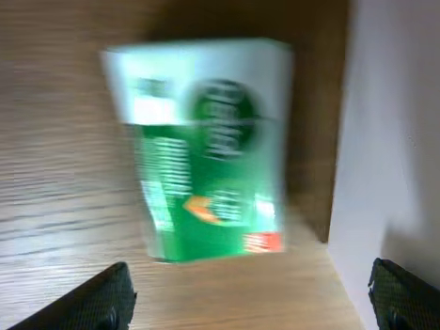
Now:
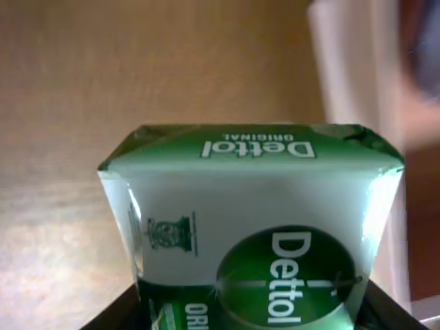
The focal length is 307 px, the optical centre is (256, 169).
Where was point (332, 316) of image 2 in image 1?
moved
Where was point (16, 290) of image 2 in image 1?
out of view
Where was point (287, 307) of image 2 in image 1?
moved
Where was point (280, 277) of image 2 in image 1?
moved
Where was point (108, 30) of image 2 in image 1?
out of view
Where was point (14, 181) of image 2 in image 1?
out of view
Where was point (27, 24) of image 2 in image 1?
out of view
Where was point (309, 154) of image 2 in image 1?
moved
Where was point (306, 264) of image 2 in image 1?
moved
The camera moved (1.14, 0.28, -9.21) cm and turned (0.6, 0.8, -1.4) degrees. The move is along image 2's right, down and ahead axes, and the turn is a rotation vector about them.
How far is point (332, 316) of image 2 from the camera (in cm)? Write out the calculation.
Same point in image 1: it moved, so can't triangulate
Depth: about 7.0 cm
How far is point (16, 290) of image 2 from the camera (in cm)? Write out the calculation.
Same point in image 1: out of view, so can't triangulate
Depth: about 26.8 cm
